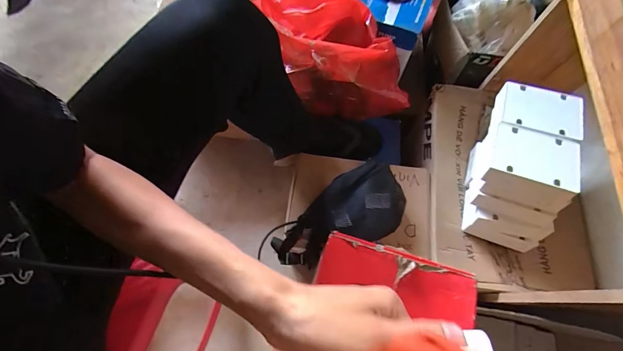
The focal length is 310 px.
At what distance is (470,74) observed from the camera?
2.695 ft

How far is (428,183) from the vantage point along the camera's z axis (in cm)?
70.2

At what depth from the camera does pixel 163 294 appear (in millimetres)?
529

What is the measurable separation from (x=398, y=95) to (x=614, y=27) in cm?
37.5

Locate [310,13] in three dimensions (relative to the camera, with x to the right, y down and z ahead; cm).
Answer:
(-0.2, -35.8, 69.5)

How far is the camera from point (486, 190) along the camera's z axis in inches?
22.67

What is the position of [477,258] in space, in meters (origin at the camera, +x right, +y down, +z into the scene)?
(0.337, 0.170, 0.640)

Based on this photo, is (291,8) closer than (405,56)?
Yes

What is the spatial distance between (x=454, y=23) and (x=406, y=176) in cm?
43.2

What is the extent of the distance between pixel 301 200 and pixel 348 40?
1.255 ft

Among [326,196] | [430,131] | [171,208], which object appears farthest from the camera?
[430,131]

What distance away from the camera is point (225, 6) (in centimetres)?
36.4

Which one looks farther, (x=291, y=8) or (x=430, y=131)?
(x=430, y=131)

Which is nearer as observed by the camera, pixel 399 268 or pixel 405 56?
pixel 399 268

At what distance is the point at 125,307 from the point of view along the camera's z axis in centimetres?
51.4

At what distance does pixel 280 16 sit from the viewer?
678mm

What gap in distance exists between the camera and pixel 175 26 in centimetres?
42.3

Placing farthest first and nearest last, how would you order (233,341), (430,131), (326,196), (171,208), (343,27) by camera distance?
(233,341) > (430,131) > (343,27) > (326,196) > (171,208)

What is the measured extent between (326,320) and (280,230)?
0.41m

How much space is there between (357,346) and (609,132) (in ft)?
1.56

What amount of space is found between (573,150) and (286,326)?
22.92 inches

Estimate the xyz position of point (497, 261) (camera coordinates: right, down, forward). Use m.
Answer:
(0.379, 0.175, 0.641)

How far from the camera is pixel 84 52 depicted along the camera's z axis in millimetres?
1374
